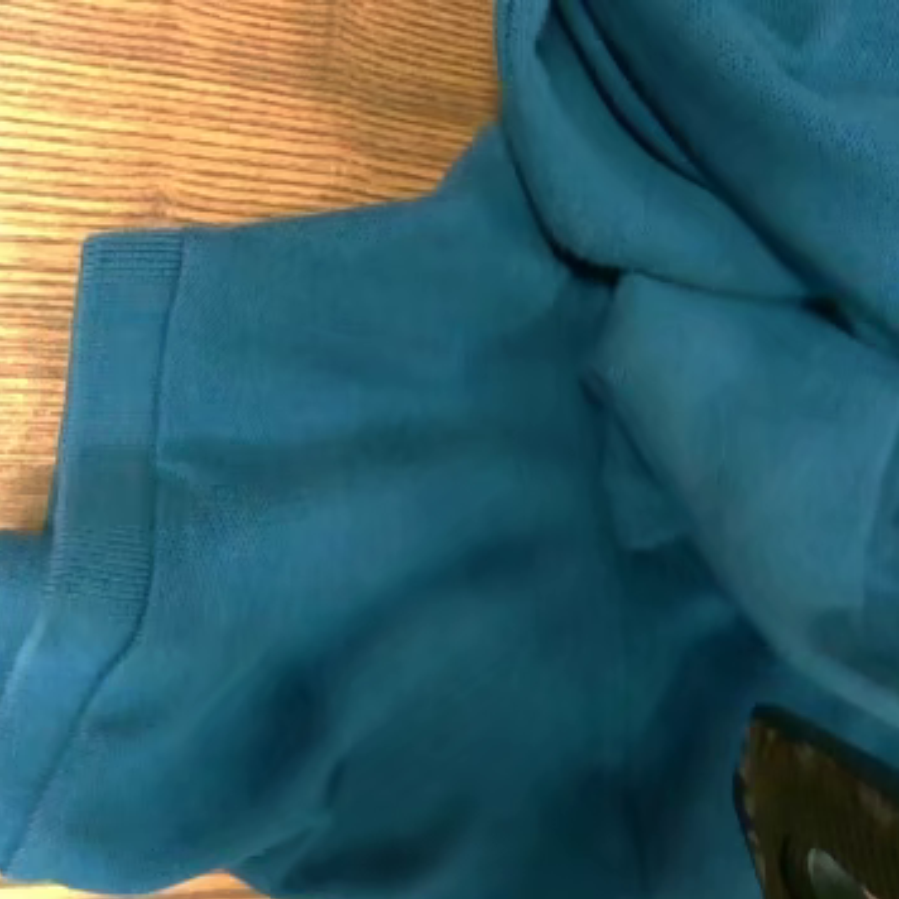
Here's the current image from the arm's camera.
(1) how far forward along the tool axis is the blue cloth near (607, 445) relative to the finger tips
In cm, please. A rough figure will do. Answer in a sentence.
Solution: Measured along the approach axis, the fingertips are short of the blue cloth near (607, 445) by 12 cm.
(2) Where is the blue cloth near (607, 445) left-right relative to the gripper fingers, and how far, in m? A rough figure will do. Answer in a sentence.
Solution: Measured left/right from the fingertips, the blue cloth near (607, 445) sits 0.06 m to the right.
